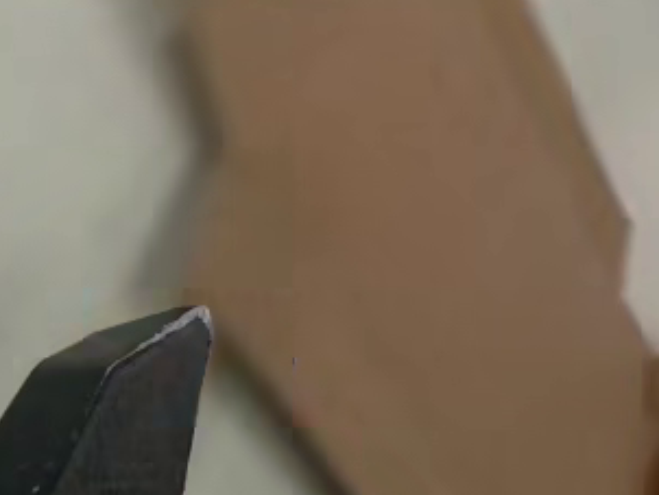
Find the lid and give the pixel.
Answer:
(387, 230)

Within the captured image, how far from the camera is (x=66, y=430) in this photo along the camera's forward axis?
69mm

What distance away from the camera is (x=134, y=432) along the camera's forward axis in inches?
3.12

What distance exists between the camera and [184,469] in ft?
0.31

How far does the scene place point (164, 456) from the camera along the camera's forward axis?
0.288 ft

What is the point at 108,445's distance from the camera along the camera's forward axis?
0.07 meters
